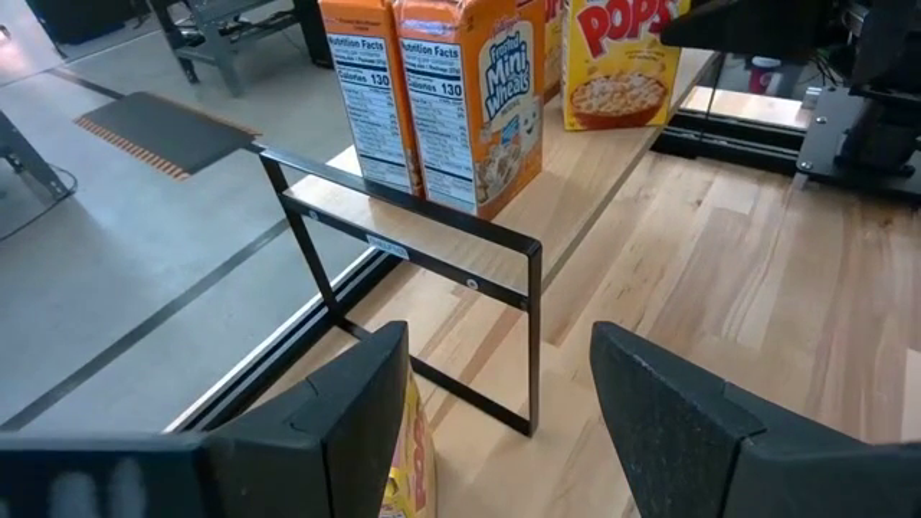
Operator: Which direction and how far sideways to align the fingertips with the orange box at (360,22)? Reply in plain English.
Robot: Looks like 0.060 m to the left.
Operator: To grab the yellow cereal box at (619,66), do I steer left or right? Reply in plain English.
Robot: From what I can see, right.
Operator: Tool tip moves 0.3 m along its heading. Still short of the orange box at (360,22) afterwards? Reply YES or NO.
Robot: NO
